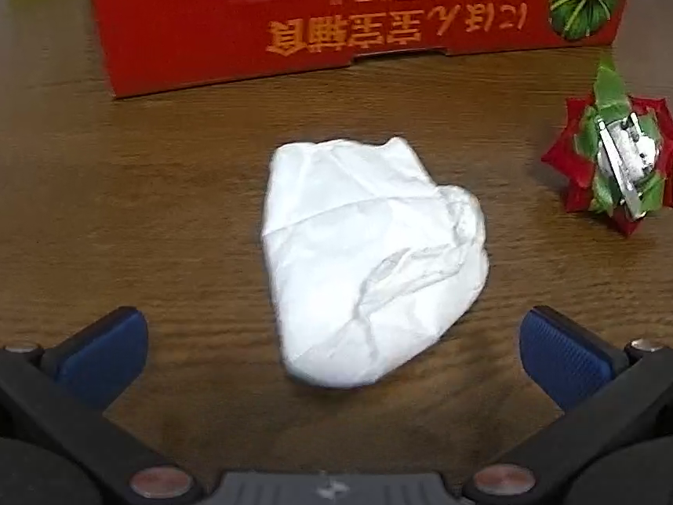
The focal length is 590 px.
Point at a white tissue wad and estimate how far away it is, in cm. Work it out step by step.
Location: (374, 255)
Edges: (268, 269), (484, 251)
Apparent span = sqrt((484 - 268)**2 + (269 - 251)**2) = 217 px
Physical span ~ 7.4 cm
Distance from the camera = focal length * physical span / apparent span = 590 * 7.4 / 217 = 20.1 cm
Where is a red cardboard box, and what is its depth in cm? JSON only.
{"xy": [234, 18], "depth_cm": 28.4}
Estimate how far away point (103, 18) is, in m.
0.263
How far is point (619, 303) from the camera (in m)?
0.195
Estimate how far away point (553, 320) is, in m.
0.123
